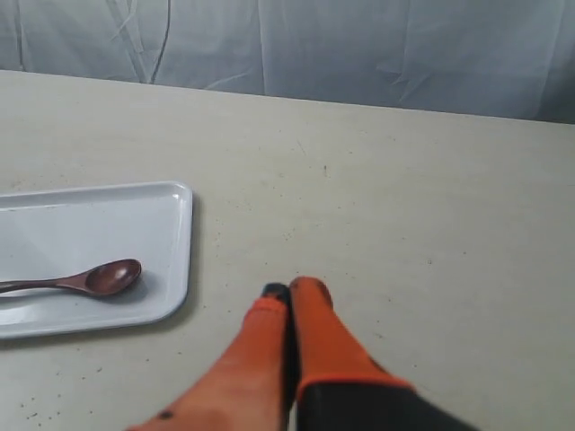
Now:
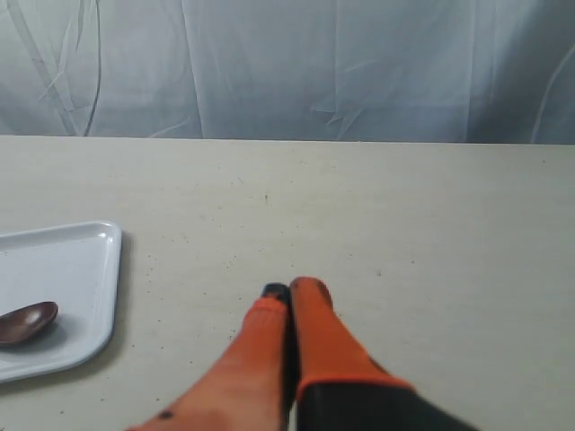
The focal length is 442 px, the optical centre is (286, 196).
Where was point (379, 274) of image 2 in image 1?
[429, 262]
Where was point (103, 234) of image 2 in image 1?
[177, 196]
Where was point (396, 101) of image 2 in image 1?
[468, 67]
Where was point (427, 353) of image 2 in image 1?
[466, 347]
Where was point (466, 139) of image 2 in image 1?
[538, 115]
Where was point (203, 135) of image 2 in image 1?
[265, 88]
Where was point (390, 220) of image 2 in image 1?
[446, 205]
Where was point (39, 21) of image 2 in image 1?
out of view
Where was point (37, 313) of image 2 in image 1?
[124, 270]
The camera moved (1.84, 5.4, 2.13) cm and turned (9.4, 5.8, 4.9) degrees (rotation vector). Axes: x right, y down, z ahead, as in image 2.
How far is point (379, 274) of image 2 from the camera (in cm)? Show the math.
Same point in image 1: (429, 262)
Lens distortion: small
Corrected for the turn = (429, 262) rotated by (-9.4, -5.8, -4.9) degrees = (393, 325)
Shift in y = 325 - 274 = 51 px
Pixels from centre = 325 - 196 = 129 px
Depth = (focal length · move down - pixels from centre · move ahead) / shift = (442 · 5.4 - 129 · 2.13) / 51 = (2386.8 - 274.77) / 51 = 2112.03 / 51 = 41.4 cm
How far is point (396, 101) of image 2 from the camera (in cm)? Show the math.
Same point in image 1: (468, 67)
Lens distortion: small
Corrected for the turn = (468, 67) rotated by (-9.4, -5.8, -4.9) degrees = (405, 134)
Shift in y = 134 - 101 = 33 px
Pixels from centre = 134 - 196 = -62 px
Depth = (focal length · move down - pixels from centre · move ahead) / shift = (442 · 5.4 - (-62) · 2.13) / 33 = (2386.8 - (-132.06)) / 33 = 2518.86 / 33 = 76.3 cm
